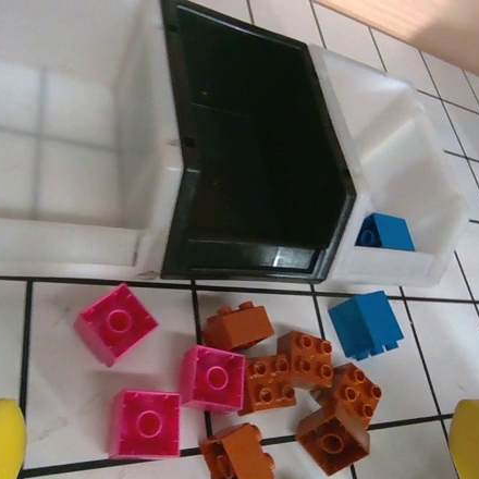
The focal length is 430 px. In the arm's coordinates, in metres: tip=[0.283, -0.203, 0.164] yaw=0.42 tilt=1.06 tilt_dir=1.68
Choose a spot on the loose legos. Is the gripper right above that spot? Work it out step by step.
Loose legos: pixel (118, 322)
Spot straight below the gripper: (86, 468)
Gap right in the picture ≈ 0.001 m
Gap up in the picture ≈ 0.070 m
Picture right, in the arm's axes = (cos(yaw), sin(yaw)) = (cos(0.42), sin(0.42)) = (0.913, 0.408)
Picture up, in the arm's axes = (-sin(yaw), cos(yaw)) = (-0.408, 0.913)
Move = gap right * picture right + gap up * picture up = 0.001 * (0.913, 0.408) + 0.070 * (-0.408, 0.913) = (-0.028, 0.064) m
Goal = tip + move = (0.283, -0.203) + (-0.028, 0.064) = (0.255, -0.139) m
Distance to move = sqrt((-0.028)^2 + 0.064^2) = 0.070 m
Lined up (within 0.02 m)? 0.070 >= 0.02, so no
